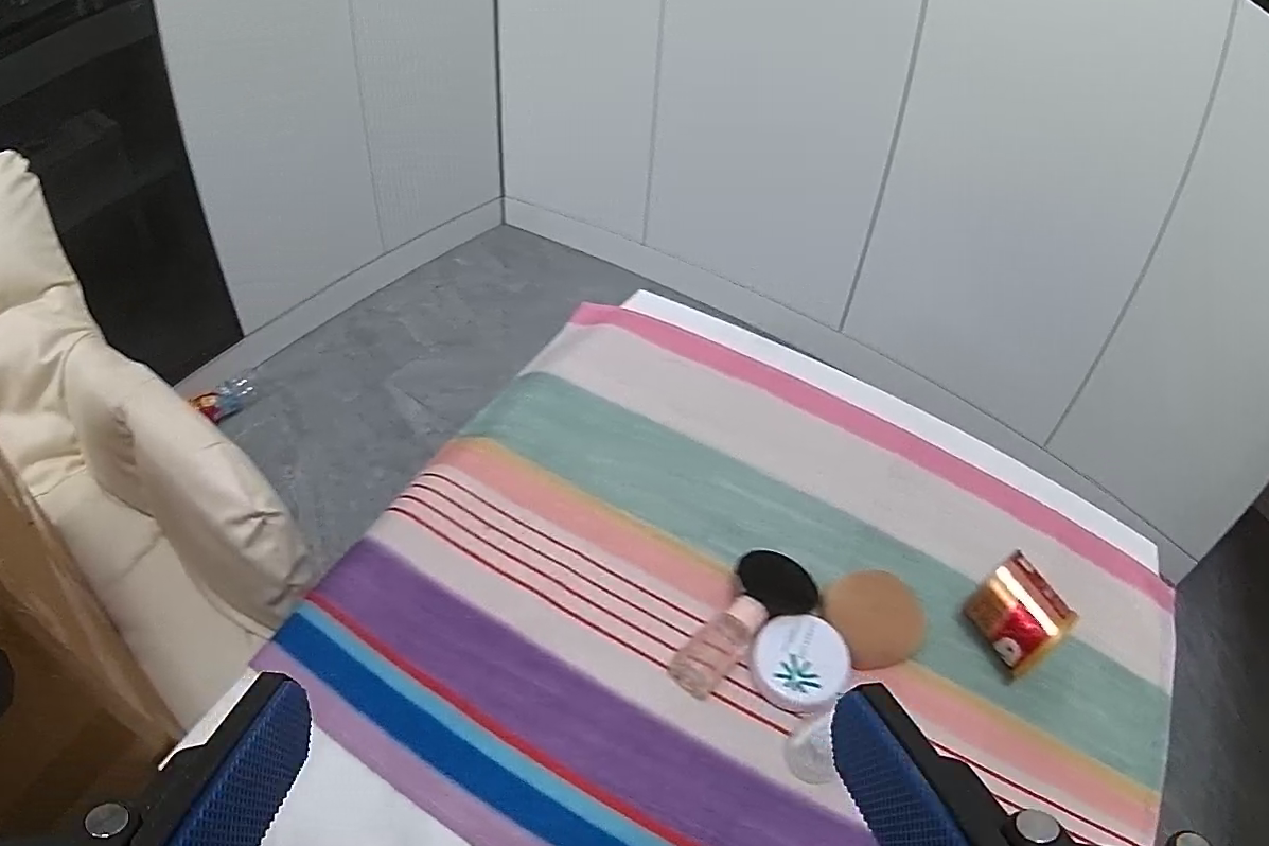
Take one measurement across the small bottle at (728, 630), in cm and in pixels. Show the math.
Actual size: about 6.4 cm
Edges: (681, 687), (755, 600)
Apparent size = sqrt((755 - 681)^2 + (687 - 600)^2) = 114 px
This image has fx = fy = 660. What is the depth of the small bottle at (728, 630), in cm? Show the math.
Distance from the camera = focal length * actual size / apparent size = 660 * 6.4 / 114 = 37.1 cm
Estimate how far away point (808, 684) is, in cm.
32.7
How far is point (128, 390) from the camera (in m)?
0.391
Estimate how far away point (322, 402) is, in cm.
116.5
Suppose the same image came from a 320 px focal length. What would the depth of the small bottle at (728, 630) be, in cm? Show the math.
Distance from the camera = focal length * actual size / apparent size = 320 * 6.4 / 114 = 18.0 cm
